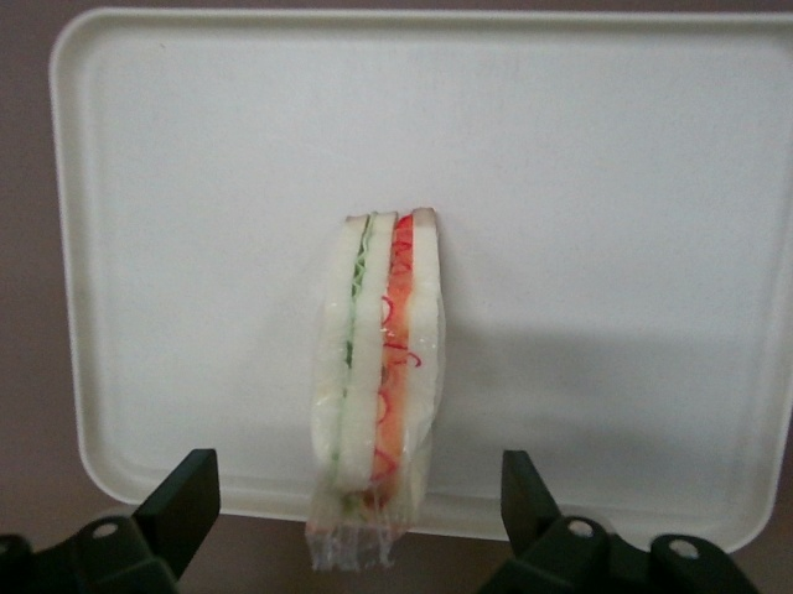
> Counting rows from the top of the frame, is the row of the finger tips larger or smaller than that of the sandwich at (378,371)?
larger
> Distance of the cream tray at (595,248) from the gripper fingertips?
0.157 meters
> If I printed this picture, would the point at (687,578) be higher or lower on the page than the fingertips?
lower
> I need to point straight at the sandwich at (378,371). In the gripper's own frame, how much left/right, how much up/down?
right by 0.004 meters, up by 0.020 meters
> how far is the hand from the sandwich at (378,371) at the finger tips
0.038 meters
